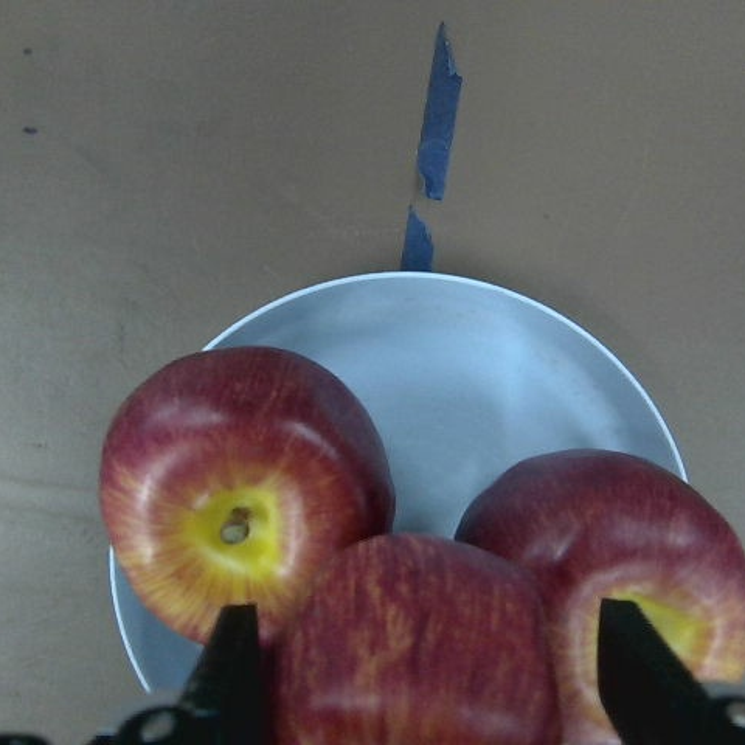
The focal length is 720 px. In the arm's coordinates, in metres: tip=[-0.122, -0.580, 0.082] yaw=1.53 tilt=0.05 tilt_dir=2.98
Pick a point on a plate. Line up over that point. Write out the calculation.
Plate: at (474, 379)
Where the gripper would land: (425, 632)
Gap right in the image ≈ 0.023 m
Gap up in the image ≈ 0.050 m
Image right, in the arm's axes = (cos(yaw), sin(yaw)) = (cos(1.53), sin(1.53)) = (0.041, 0.999)
Image up, in the arm's axes = (-sin(yaw), cos(yaw)) = (-0.999, 0.041)
Move = gap right × image right + gap up × image up = 0.023 × (0.041, 0.999) + 0.050 × (-0.999, 0.041) = (-0.049, 0.025) m
New position = tip + move = (-0.122, -0.580) + (-0.049, 0.025) = (-0.171, -0.555) m
Distance to move = √((-0.049)² + 0.025²) = 0.055 m
Lined up already (within 0.02 m)? 0.055 ≥ 0.02, so no
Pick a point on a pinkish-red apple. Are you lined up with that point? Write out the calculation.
Pinkish-red apple: at (412, 644)
Where the gripper would land: (425, 632)
Gap right in the image ≈ -0.005 m
Gap up in the image ≈ 0.014 m
Image right, in the arm's axes = (cos(yaw), sin(yaw)) = (cos(1.53), sin(1.53)) = (0.041, 0.999)
Image up, in the arm's axes = (-sin(yaw), cos(yaw)) = (-0.999, 0.041)
Move = gap right × image right + gap up × image up = -0.005 × (0.041, 0.999) + 0.014 × (-0.999, 0.041) = (-0.014, -0.004) m
New position = tip + move = (-0.122, -0.580) + (-0.014, -0.004) = (-0.136, -0.584) m
Distance to move = √((-0.014)² + (-0.004)²) = 0.015 m
Lined up (within 0.02 m)? 0.015 < 0.02, so yes
